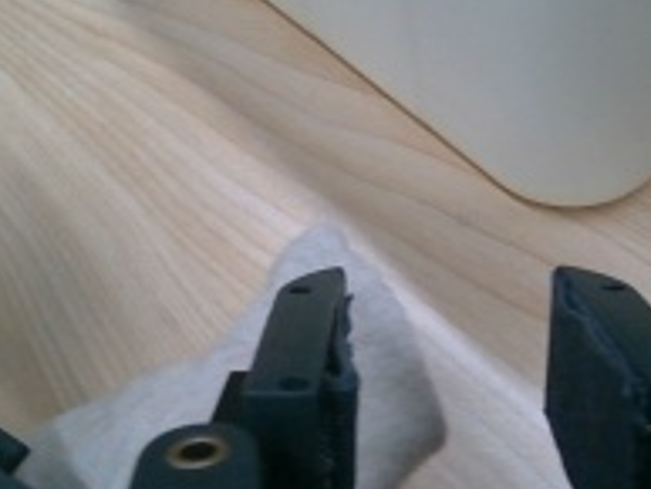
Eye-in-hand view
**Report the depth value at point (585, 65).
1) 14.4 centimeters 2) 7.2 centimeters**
1) 14.4 centimeters

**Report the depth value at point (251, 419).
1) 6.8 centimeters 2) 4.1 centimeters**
1) 6.8 centimeters

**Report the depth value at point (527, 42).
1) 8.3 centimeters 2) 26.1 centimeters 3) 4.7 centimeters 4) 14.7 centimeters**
4) 14.7 centimeters

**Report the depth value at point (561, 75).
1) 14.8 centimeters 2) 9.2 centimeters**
1) 14.8 centimeters

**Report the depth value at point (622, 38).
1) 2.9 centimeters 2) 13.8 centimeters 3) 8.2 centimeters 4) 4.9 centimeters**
2) 13.8 centimeters

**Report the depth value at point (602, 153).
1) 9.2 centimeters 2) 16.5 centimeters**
2) 16.5 centimeters

